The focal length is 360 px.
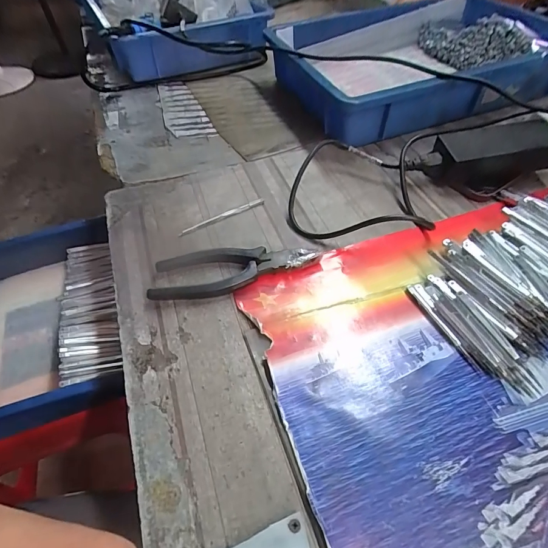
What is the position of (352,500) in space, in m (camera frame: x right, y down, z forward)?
(0.053, 0.152, 0.239)

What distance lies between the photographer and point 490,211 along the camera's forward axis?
407mm

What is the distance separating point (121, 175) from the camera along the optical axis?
45.3 centimetres

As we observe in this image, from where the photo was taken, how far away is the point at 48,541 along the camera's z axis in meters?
0.175

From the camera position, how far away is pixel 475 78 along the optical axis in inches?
18.40

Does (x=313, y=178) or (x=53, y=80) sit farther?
(x=53, y=80)

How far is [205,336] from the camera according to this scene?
12.54 inches

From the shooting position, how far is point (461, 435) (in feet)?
0.872

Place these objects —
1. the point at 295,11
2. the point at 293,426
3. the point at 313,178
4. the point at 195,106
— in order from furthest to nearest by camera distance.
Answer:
the point at 295,11 → the point at 195,106 → the point at 313,178 → the point at 293,426

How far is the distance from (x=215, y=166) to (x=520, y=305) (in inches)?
14.72

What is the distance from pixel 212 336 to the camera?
0.319 metres

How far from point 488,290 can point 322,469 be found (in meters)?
0.210

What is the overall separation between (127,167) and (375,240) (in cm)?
32.9

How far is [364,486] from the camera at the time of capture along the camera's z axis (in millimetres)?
245

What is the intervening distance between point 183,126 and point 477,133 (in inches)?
15.47

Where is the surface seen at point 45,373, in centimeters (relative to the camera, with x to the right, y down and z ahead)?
(-29.5, 12.9, 46.3)

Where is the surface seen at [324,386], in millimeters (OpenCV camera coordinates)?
(41, 91, 288)

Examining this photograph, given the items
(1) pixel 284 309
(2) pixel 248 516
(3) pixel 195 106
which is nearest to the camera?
(2) pixel 248 516

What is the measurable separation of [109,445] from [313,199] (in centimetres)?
43.4

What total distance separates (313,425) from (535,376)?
184mm

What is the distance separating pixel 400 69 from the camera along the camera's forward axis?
61.3cm

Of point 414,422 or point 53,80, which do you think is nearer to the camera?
point 414,422

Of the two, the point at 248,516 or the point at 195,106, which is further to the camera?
the point at 195,106
